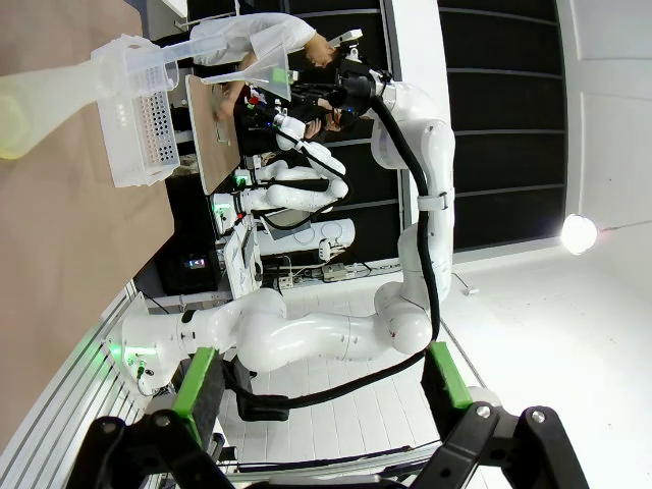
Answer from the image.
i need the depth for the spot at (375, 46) It's roughly 438.8 centimeters from the lens.
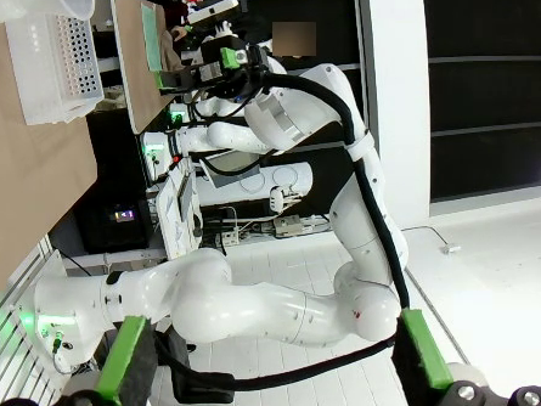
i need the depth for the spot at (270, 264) It's roughly 463.9 centimeters from the lens.
